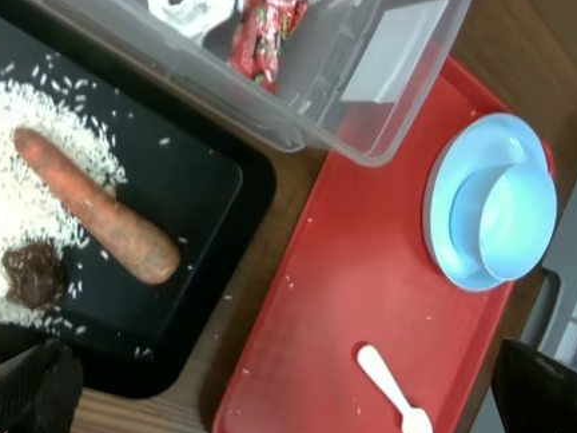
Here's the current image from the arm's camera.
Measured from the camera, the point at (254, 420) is 38 centimetres away.
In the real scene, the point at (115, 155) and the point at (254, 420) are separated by 25 centimetres, point to point.
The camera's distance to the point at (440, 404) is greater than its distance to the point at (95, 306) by 19 centimetres.
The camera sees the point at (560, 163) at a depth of 52 centimetres.
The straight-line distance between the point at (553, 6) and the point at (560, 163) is 18 centimetres.
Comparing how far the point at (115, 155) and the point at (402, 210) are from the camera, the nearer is the point at (115, 155).
